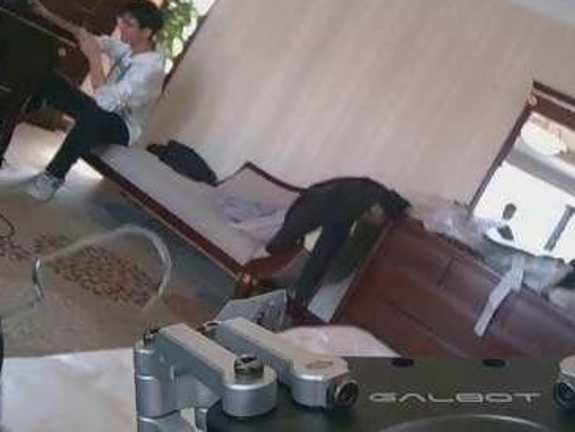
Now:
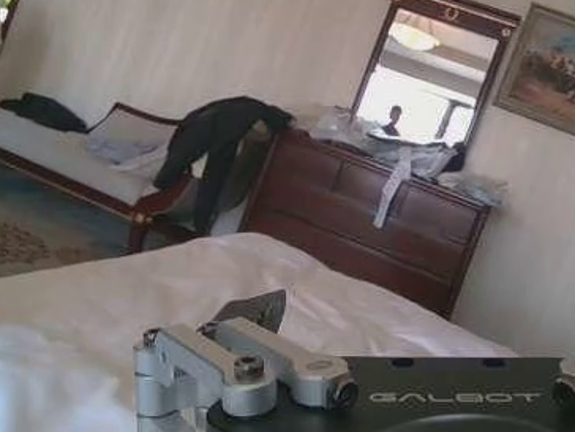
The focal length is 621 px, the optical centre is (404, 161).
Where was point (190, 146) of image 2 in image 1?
[306, 217]
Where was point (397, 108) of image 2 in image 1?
[511, 206]
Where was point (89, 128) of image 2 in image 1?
[218, 182]
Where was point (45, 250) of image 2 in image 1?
[155, 294]
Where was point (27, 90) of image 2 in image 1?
[173, 138]
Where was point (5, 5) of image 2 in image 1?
[171, 58]
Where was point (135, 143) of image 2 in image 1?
[256, 204]
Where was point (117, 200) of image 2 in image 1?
[229, 257]
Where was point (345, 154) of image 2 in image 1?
[456, 251]
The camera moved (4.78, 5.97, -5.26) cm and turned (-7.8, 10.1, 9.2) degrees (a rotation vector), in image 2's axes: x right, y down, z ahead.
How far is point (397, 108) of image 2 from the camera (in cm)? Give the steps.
Same point in image 1: (511, 206)
Lens distortion: small
Corrected for the turn = (511, 206) rotated by (7.8, -10.1, -9.2) degrees = (400, 113)
Parallax in y = 113 - 108 = 5 px, too small to triangulate
Depth: about 353.0 cm
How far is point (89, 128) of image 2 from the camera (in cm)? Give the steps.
Same point in image 1: (218, 182)
Lens distortion: small
Corrected for the turn = (218, 182) rotated by (7.8, -10.1, -9.2) degrees = (90, 137)
Parallax in y = 137 - 128 = 9 px, too small to triangulate
Depth: about 388.4 cm
